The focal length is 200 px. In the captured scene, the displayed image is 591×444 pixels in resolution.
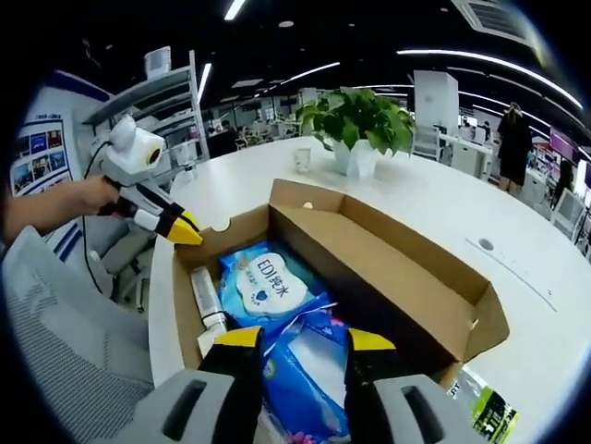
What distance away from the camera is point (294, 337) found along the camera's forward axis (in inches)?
6.03

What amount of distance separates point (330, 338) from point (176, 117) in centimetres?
221.3

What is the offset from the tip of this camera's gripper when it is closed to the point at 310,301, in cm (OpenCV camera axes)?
(-0.4, 0.7, 5.9)

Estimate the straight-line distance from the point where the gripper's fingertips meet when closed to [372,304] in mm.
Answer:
50

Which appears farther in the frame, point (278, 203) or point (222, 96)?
point (222, 96)

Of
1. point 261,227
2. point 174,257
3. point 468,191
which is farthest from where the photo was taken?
point 468,191

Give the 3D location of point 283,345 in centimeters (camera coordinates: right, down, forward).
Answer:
(-1.6, 8.9, 14.4)

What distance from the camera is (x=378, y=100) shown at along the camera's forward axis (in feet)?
1.41

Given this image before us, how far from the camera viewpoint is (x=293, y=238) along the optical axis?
0.24 meters

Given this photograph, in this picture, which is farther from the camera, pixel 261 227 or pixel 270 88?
pixel 270 88

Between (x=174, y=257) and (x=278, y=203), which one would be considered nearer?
(x=174, y=257)

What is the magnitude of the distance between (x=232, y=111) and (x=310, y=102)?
635.8 cm

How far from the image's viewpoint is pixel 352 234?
0.884 feet

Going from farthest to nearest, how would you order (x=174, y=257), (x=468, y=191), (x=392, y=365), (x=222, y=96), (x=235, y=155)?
(x=222, y=96), (x=235, y=155), (x=468, y=191), (x=174, y=257), (x=392, y=365)

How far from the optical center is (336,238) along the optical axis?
23.0 cm

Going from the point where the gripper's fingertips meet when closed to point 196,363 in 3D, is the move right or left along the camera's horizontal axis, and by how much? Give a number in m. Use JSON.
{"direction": "left", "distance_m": 0.097}

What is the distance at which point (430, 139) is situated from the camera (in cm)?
227.0

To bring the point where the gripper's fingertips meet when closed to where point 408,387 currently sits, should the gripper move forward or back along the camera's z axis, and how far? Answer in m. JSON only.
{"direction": "back", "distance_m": 0.086}

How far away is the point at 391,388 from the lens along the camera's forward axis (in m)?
0.04

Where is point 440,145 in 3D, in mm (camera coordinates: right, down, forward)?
(2149, -1452, 2253)

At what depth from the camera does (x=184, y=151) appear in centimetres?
78.0

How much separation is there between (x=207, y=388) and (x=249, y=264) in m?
0.23

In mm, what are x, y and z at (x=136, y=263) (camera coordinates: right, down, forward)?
(-1533, 228, 1298)

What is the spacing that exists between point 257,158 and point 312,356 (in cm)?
106.4

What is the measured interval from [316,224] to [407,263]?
136 millimetres

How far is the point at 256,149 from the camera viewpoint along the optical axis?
1.33 metres

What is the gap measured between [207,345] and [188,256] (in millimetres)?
149
